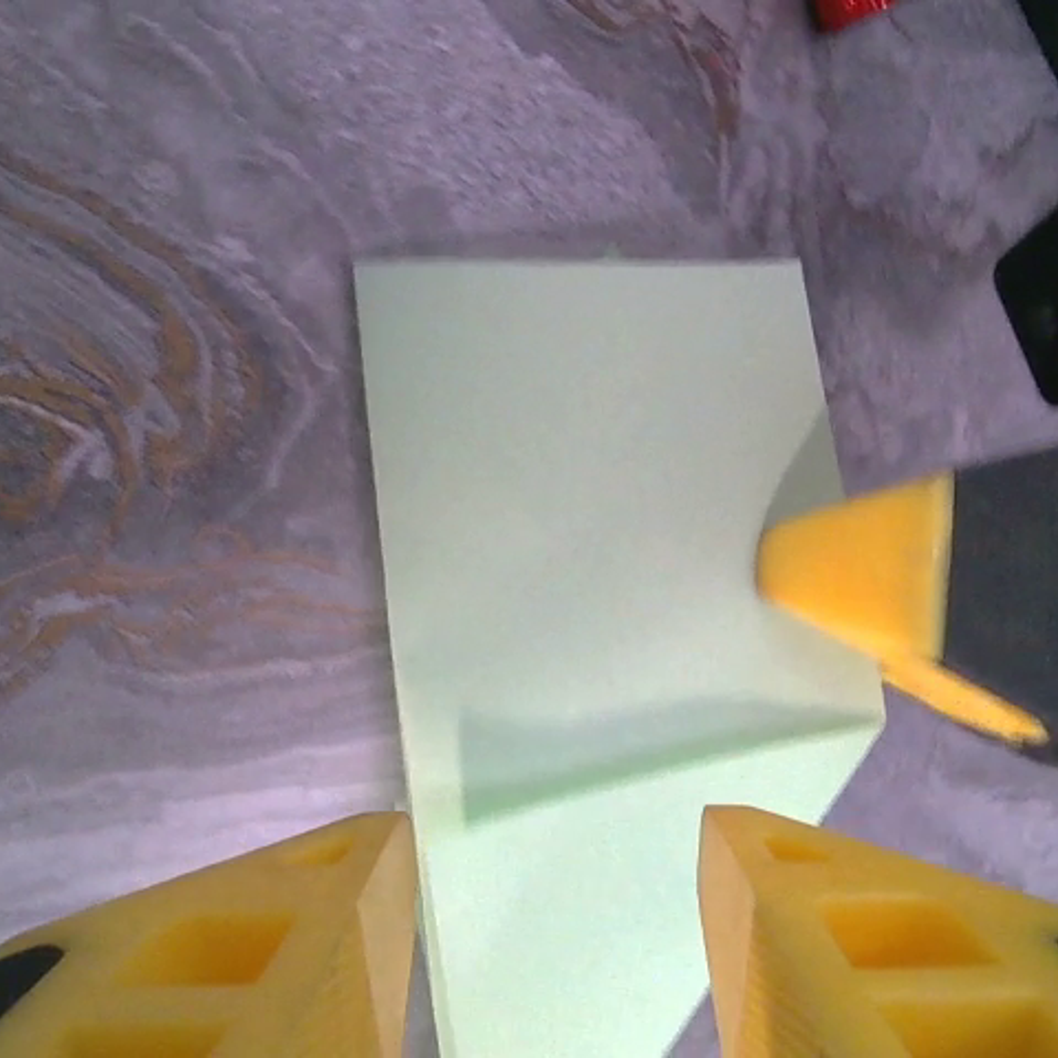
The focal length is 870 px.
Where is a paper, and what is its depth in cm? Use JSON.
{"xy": [596, 430], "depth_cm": 17.7}
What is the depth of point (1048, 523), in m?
0.15
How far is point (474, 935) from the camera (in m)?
0.17
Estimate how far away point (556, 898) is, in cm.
17.2
